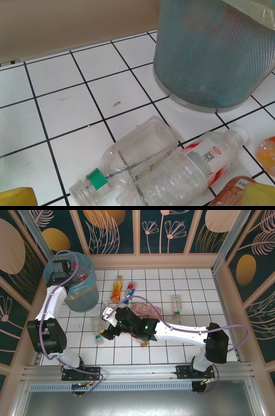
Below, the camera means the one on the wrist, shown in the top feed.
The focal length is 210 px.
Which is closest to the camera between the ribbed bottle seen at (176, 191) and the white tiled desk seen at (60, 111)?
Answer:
ribbed bottle
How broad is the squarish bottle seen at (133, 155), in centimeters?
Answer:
5.5
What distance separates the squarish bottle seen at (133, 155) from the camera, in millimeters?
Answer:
286
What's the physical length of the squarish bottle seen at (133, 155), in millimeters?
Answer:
167
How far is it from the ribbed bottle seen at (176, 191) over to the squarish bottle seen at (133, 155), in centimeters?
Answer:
7.2
